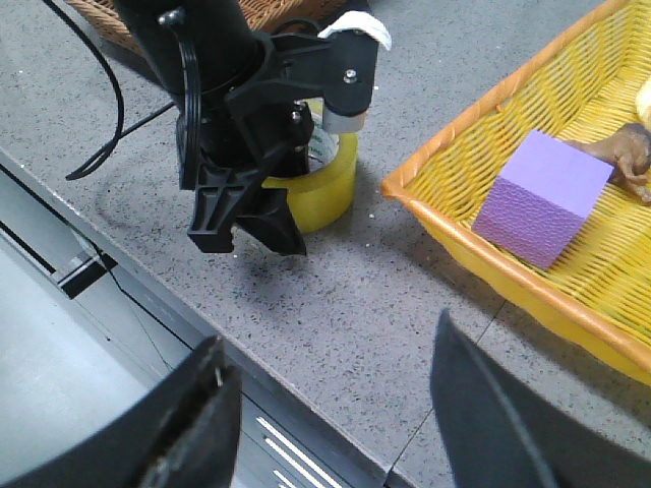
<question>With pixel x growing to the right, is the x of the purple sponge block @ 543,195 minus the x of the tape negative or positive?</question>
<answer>positive</answer>
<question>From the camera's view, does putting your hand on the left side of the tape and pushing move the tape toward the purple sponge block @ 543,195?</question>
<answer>yes</answer>
